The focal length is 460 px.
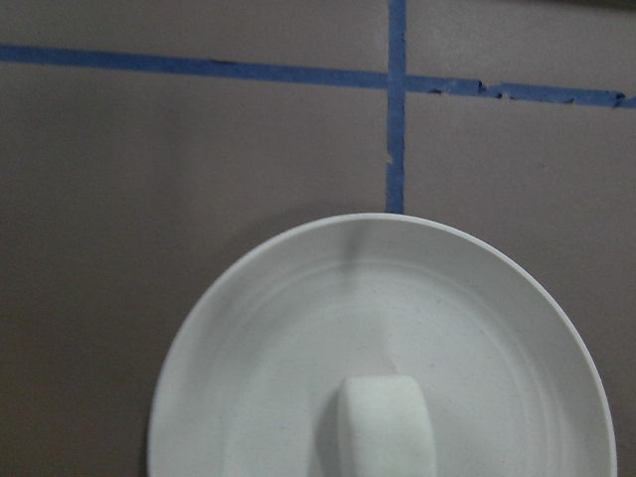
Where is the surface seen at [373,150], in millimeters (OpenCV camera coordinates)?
(30, -49, 250)

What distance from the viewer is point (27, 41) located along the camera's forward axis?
0.828 ft

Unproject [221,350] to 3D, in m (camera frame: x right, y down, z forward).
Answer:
(-0.045, 0.051, 0.214)

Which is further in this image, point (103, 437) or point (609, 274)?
point (609, 274)

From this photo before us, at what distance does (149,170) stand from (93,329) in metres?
0.09

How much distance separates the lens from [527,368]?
0.732ft

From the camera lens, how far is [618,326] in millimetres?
237

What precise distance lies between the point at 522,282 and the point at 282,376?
0.12m

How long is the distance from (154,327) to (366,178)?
132 mm

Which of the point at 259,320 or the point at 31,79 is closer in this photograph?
the point at 259,320

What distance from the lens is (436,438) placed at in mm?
219

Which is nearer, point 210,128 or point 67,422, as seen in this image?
point 67,422

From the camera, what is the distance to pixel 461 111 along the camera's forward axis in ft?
0.84

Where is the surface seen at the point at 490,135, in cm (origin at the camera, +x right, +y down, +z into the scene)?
(9.5, -5.8, 25.5)

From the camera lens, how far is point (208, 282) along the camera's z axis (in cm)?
23.3

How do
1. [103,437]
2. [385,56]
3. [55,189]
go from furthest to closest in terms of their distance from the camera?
[385,56], [55,189], [103,437]

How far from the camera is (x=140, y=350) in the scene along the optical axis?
0.23 meters

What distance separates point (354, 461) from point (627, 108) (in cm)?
24.3

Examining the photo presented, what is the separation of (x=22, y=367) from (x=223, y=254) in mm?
109

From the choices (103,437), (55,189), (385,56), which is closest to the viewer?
(103,437)

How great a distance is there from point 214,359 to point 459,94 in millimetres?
192

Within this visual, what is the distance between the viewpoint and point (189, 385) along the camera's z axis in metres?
0.21

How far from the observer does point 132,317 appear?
0.23 metres
